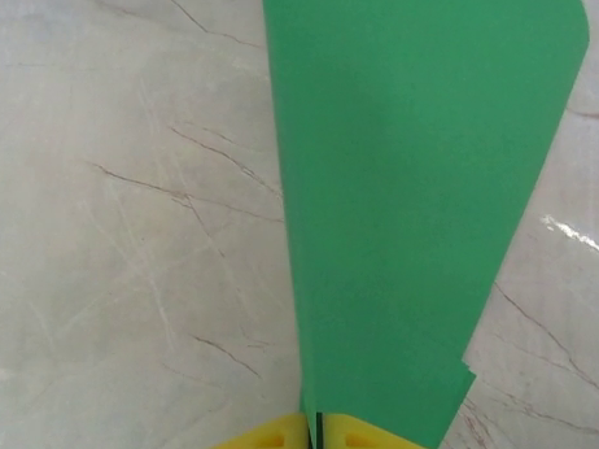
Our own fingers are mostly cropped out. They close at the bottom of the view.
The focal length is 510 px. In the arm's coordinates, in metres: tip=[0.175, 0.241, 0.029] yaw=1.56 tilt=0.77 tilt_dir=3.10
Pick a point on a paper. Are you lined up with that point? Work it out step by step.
Paper: pixel (419, 158)
Spot straight below the gripper: (314, 437)
Error right in the picture: about 0.028 m
Error up in the picture: about 0.069 m
Picture right, in the arm's axes = (cos(yaw), sin(yaw)) = (cos(1.56), sin(1.56)) = (0.011, 1.000)
Picture up, in the arm's axes = (-sin(yaw), cos(yaw)) = (-1.000, 0.011)
Move = error right * picture right + error up * picture up = 0.028 * (0.011, 1.000) + 0.069 * (-1.000, 0.011) = (-0.069, 0.029) m
New position = tip + move = (0.175, 0.241) + (-0.069, 0.029) = (0.106, 0.270) m
Distance to move = sqrt((-0.069)^2 + 0.029^2) = 0.075 m
Lined up (within 0.02 m)? 0.075 >= 0.02, so no
